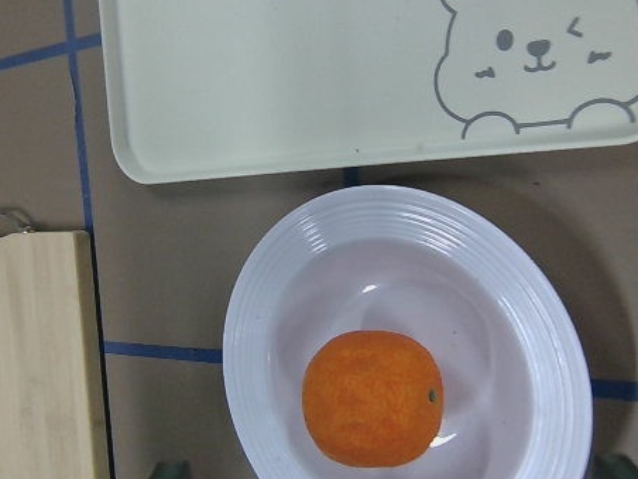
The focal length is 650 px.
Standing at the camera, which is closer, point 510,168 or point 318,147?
point 510,168

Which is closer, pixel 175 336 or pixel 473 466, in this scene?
pixel 473 466

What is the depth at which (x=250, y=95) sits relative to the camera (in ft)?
1.400

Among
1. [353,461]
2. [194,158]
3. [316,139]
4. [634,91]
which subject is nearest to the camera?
[634,91]

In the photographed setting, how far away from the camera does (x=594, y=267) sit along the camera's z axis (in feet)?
1.072

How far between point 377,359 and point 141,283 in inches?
9.30

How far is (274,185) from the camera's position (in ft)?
1.401

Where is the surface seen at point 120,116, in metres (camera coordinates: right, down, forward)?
(-0.145, -0.090, 0.483)

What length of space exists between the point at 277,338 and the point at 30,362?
10.47 inches

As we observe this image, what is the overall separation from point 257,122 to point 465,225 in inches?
6.55

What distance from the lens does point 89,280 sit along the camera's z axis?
52.5cm

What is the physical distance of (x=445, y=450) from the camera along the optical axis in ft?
1.229

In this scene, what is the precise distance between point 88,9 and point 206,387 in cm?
29.9

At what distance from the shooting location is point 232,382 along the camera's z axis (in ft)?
1.369

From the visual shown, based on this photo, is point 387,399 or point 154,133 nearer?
point 387,399

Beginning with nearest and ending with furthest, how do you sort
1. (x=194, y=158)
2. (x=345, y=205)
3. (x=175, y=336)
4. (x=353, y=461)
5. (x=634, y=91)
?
(x=634, y=91) < (x=353, y=461) < (x=345, y=205) < (x=194, y=158) < (x=175, y=336)

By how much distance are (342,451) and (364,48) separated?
0.741 ft

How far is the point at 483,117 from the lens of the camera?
0.348m

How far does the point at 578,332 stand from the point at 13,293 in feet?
1.477

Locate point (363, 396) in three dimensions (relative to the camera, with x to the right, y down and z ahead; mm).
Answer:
(22, 78, 325)

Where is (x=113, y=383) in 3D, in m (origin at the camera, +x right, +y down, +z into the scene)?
(-0.163, 0.115, 0.527)

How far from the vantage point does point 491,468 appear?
34.9cm

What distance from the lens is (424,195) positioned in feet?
1.104
